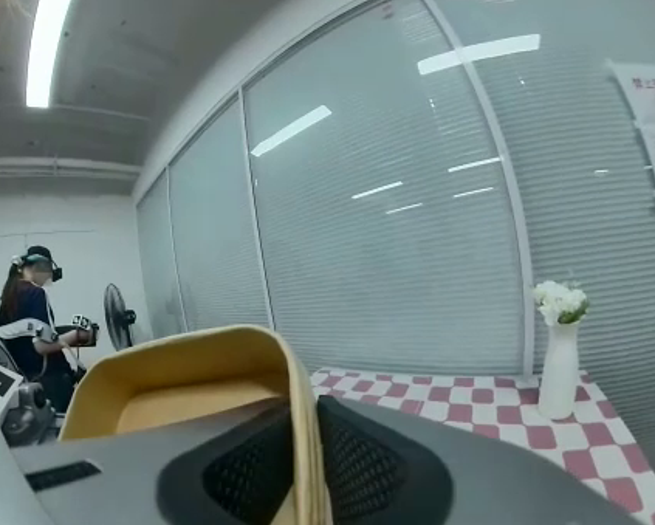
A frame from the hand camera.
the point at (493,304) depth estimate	65 cm
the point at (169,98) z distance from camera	180 cm
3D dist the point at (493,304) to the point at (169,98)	296 cm
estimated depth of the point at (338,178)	93 cm
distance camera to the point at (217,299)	143 cm
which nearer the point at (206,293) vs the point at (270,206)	the point at (270,206)
